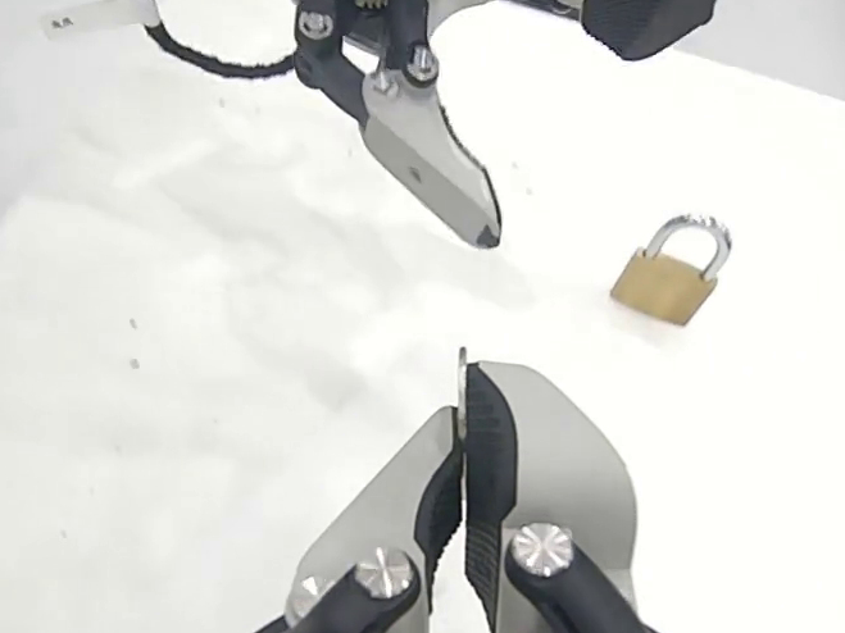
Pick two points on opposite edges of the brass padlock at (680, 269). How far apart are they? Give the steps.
Actual size ≈ 4.0 cm
Opposite edges: (645, 247), (714, 290)
Size in the image = √((714 - 645)² + (290 - 247)²) = 81 px
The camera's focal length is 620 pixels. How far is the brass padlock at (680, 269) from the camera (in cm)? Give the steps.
Depth = focal length · actual size / size in the image = 620 · 4.0 / 81 = 30.6 cm
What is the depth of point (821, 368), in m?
0.33
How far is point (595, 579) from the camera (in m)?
0.08
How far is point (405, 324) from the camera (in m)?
0.29
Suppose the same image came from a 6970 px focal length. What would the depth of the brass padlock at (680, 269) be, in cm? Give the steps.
Depth = focal length · actual size / size in the image = 6970 · 4.0 / 81 = 344.2 cm
